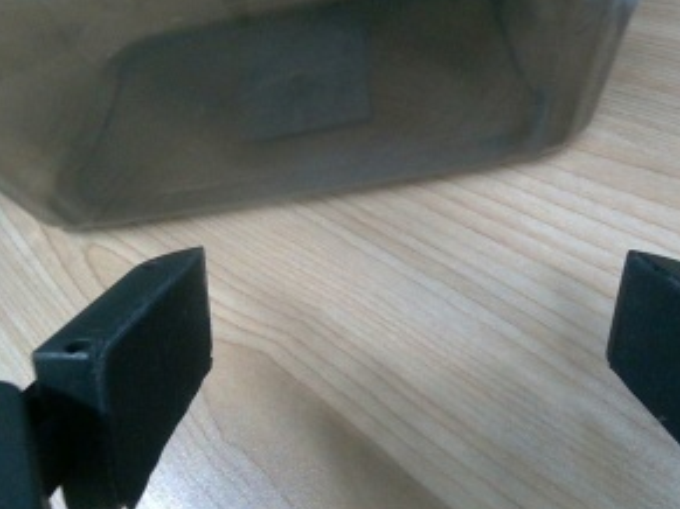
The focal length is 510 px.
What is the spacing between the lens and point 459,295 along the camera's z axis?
0.448 feet

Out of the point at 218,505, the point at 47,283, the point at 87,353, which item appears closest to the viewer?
the point at 87,353

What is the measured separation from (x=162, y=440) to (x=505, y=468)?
74mm

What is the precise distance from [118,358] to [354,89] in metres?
0.09

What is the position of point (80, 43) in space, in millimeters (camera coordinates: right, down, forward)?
(-48, -39, 95)

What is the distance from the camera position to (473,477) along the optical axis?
0.11m

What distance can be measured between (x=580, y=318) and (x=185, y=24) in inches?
4.38

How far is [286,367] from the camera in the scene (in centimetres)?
13.5

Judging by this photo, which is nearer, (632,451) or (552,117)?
(632,451)

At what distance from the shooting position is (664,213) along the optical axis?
137 millimetres

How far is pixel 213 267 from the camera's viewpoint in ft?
0.52

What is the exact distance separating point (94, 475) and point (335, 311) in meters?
0.08

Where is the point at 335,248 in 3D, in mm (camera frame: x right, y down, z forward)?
(-1, -2, 154)

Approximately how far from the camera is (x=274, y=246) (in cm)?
16.0

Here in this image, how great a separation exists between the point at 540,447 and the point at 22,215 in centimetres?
19.1

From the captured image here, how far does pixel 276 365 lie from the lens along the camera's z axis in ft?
0.45

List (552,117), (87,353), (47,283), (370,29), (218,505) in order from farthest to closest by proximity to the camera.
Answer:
(47,283)
(552,117)
(218,505)
(370,29)
(87,353)

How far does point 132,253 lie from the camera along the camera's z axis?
0.17 meters

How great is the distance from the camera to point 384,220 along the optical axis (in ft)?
0.51

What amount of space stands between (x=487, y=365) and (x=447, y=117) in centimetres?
6.6

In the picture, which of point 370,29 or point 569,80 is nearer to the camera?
point 370,29

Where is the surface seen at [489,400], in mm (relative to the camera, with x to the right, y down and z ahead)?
(36, 35, 119)

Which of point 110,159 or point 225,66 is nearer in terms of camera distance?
point 225,66
